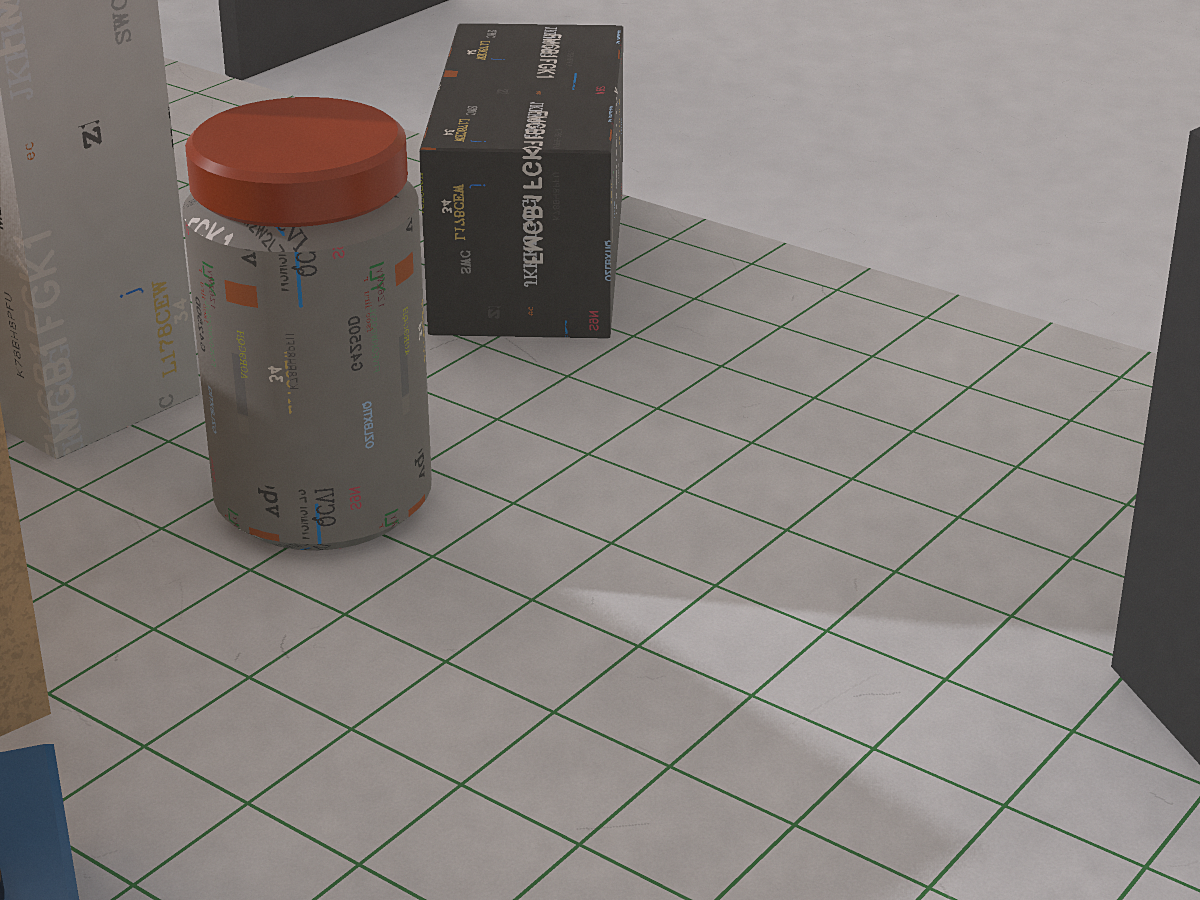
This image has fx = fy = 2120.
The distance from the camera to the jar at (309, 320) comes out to 556 millimeters.
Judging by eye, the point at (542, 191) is 686 millimeters from the camera.
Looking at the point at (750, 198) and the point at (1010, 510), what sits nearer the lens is the point at (1010, 510).
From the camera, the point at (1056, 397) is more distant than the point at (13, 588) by 165 millimeters.
